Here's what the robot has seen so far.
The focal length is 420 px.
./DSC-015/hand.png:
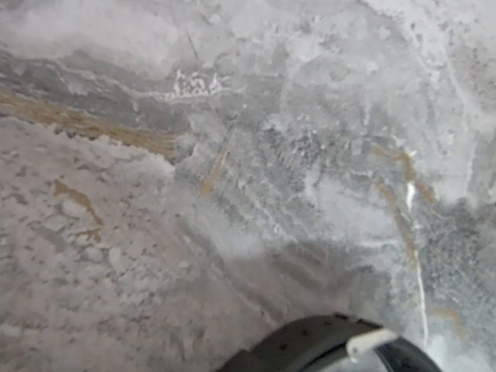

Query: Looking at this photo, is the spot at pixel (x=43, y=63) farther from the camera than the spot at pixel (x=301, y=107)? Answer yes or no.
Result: No
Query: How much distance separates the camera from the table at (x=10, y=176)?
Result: 87mm
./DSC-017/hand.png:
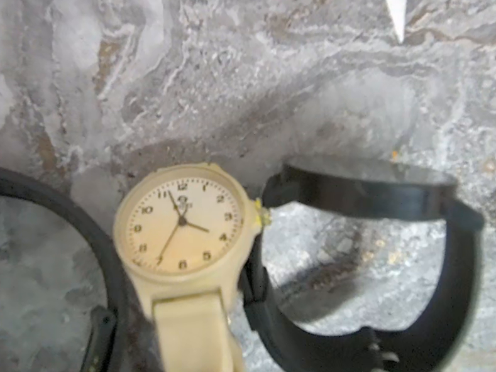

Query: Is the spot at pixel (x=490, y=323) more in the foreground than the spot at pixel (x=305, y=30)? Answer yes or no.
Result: No
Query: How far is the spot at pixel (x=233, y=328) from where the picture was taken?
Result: 125mm
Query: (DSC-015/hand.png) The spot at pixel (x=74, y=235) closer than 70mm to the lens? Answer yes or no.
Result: No
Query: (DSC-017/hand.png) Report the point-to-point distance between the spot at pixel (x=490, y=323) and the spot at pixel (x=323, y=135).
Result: 86mm
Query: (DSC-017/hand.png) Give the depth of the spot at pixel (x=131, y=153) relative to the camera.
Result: 108mm
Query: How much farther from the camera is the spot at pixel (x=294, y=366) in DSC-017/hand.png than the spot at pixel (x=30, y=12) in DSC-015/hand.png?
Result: 23mm
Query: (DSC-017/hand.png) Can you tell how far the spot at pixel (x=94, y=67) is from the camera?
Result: 102mm
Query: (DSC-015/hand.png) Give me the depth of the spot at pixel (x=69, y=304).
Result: 95mm
